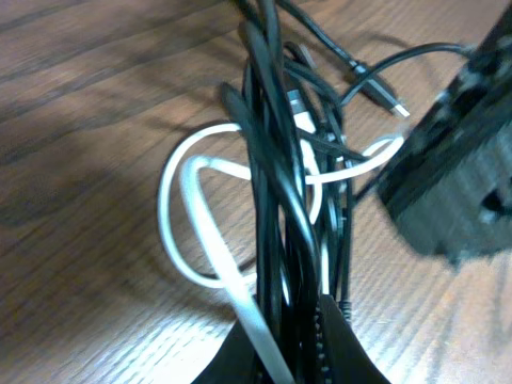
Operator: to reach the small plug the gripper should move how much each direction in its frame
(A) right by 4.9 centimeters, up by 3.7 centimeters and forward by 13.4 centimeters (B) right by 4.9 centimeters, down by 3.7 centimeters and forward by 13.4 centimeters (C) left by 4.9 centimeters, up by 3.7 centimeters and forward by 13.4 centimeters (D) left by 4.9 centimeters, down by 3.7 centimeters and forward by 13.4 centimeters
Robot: A
